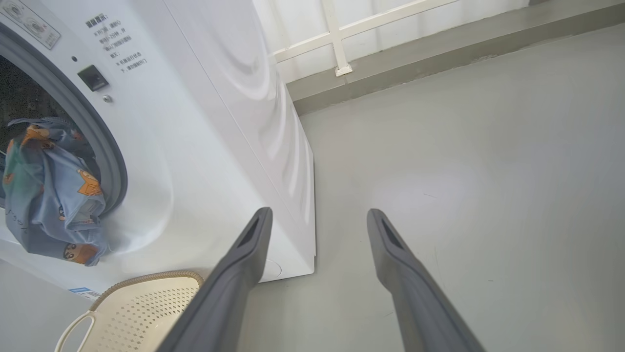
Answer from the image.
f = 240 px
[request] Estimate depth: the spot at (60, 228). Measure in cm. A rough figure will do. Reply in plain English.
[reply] Along the camera's viewing axis, the spot at (60, 228) is 32 centimetres out.
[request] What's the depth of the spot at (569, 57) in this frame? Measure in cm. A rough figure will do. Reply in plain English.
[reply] The camera is separated from the spot at (569, 57) by 66 centimetres.
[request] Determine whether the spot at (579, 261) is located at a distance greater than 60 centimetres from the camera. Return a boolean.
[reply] false
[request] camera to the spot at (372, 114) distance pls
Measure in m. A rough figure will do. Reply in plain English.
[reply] Measured from the camera, the spot at (372, 114) is 0.80 metres away.
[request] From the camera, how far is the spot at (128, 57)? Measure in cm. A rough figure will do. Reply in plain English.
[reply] The range from the camera to the spot at (128, 57) is 20 centimetres.
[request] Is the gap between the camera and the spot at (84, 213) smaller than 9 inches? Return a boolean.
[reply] false
